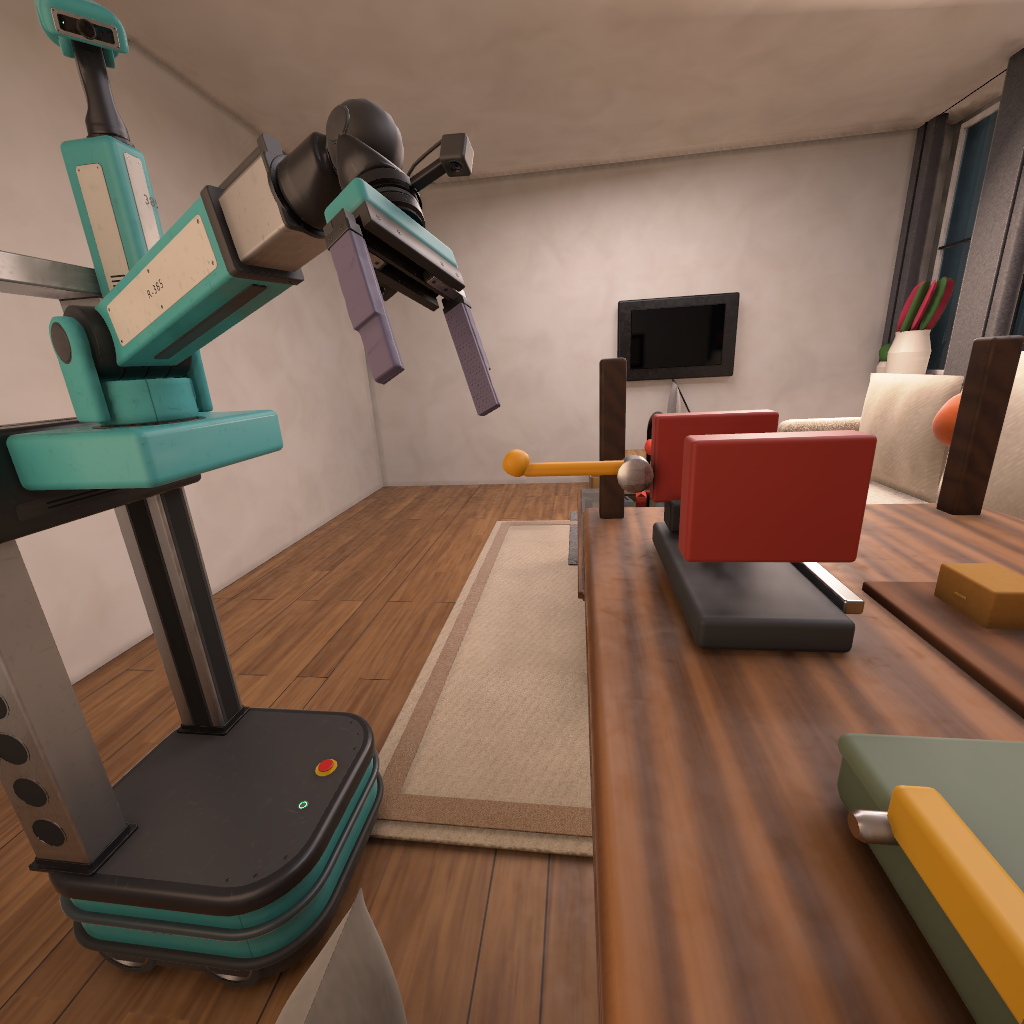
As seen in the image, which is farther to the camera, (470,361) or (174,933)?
(174,933)

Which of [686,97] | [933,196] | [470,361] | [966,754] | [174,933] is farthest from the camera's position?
[933,196]

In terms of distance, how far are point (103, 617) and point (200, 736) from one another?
1.277m

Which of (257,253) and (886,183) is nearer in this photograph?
(257,253)

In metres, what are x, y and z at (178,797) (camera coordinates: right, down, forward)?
(-0.733, 0.627, 1.032)

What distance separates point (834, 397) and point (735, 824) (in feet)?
15.854

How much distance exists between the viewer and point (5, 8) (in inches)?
67.24

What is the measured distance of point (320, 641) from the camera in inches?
83.30

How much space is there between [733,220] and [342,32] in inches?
121.67

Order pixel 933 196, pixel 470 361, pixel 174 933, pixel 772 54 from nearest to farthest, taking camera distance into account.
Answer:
pixel 470 361 → pixel 174 933 → pixel 772 54 → pixel 933 196

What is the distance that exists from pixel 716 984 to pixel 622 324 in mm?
4379

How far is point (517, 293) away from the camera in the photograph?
13.884ft

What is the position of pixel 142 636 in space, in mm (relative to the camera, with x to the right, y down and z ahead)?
(-1740, 586, 2213)

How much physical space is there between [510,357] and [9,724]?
412.5cm

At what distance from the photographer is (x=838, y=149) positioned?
3.627m

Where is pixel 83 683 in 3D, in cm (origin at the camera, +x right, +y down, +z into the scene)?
(-174.1, 69.7, 190.9)

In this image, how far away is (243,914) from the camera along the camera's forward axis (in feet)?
2.788

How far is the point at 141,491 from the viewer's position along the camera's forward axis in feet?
3.117

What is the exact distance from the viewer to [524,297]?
423.4 centimetres

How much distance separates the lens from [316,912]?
0.939 meters

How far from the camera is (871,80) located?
2.860 metres

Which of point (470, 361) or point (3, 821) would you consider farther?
point (3, 821)

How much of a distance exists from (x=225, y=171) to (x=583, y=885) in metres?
3.813
